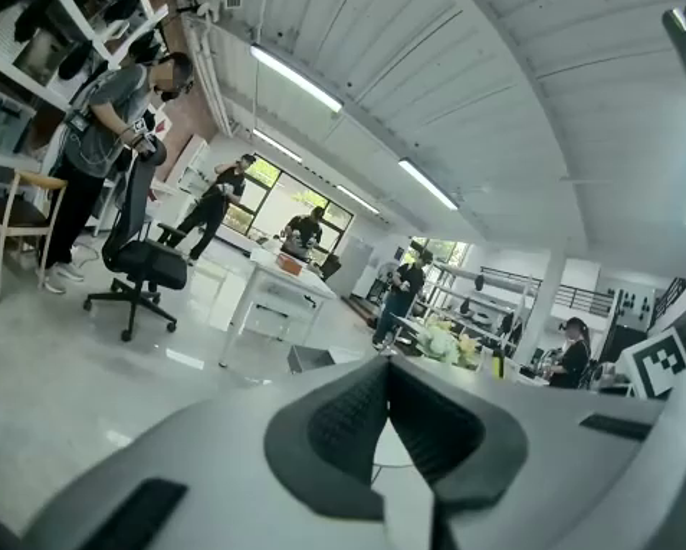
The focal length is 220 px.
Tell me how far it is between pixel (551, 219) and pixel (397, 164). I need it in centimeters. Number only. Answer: 256
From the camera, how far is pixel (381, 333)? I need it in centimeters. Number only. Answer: 356
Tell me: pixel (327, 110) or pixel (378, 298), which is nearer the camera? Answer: pixel (327, 110)
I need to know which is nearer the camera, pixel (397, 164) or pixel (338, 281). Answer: pixel (397, 164)
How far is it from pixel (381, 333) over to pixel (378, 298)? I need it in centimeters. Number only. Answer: 233
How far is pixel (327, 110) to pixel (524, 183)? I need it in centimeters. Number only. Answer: 291
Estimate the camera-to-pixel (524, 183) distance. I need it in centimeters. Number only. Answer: 191
